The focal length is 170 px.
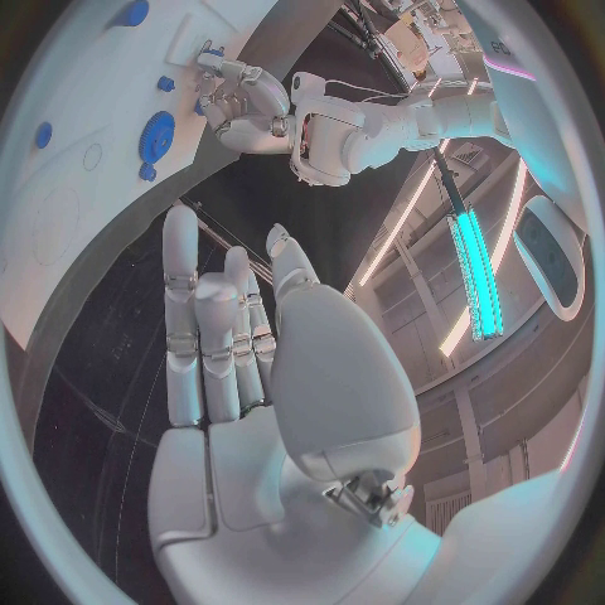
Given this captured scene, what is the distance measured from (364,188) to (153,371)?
160.9 centimetres

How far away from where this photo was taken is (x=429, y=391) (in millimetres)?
1289

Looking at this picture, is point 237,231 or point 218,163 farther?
point 237,231

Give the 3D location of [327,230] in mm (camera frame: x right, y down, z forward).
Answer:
(233, -445, 1262)

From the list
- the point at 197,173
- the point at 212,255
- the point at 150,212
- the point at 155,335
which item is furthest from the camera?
the point at 212,255

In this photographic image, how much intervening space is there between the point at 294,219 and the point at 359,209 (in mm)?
542

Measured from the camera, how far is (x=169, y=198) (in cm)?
28.8

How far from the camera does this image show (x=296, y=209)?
114.2cm

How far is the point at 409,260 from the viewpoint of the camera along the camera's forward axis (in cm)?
220.8

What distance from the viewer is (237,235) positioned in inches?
43.74

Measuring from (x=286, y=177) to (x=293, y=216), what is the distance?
0.23m

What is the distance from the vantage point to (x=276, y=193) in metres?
1.06

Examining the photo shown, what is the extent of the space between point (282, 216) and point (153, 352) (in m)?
1.02

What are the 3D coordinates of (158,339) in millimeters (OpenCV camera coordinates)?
(-614, 135, 597)

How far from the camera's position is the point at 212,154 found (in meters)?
0.37

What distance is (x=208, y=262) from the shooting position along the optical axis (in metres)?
0.84

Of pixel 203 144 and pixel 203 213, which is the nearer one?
pixel 203 144

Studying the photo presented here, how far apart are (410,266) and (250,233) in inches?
89.13

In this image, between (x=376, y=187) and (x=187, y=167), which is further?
(x=376, y=187)

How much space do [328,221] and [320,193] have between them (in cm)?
18.3

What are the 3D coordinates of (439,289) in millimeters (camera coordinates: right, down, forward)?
(2234, -156, 2119)

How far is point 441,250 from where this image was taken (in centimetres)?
212.4

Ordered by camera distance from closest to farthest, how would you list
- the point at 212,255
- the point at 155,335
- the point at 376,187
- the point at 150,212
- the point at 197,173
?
the point at 150,212 < the point at 197,173 < the point at 155,335 < the point at 212,255 < the point at 376,187
